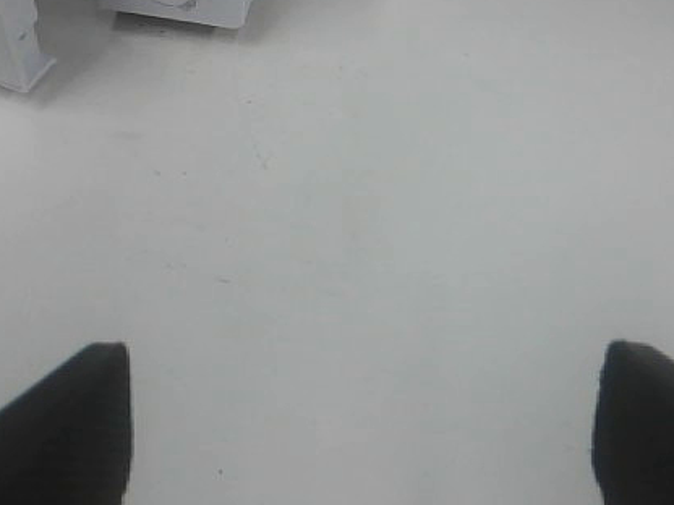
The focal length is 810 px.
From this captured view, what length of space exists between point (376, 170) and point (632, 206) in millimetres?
151

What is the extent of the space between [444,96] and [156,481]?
0.289m

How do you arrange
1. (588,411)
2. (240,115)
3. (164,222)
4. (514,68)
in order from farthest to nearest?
1. (514,68)
2. (240,115)
3. (164,222)
4. (588,411)

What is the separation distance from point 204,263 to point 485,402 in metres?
0.157

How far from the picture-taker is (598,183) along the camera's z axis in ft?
1.563

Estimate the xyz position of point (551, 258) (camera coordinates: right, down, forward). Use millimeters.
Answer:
(117, 3, 441)

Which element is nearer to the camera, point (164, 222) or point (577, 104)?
point (164, 222)

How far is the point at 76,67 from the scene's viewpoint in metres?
0.499

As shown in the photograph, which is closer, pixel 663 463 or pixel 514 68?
pixel 663 463

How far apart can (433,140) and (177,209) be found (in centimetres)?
15.8

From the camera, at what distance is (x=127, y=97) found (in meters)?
0.488

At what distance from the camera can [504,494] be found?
363 mm

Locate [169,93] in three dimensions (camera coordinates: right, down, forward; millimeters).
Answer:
(-102, -97, 492)

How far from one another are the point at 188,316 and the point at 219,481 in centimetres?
8.3

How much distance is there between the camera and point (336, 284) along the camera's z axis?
1.380 feet

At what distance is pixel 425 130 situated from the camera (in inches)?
19.31

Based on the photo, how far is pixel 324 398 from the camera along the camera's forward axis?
1.256 ft

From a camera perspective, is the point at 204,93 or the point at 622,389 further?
the point at 204,93

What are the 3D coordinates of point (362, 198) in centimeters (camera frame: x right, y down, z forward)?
(1.4, -3.1, 45.5)

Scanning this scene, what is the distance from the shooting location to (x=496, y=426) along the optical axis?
0.381 m

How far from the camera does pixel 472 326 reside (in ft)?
1.351

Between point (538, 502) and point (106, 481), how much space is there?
0.288 m

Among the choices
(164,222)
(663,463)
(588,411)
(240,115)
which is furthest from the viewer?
(240,115)
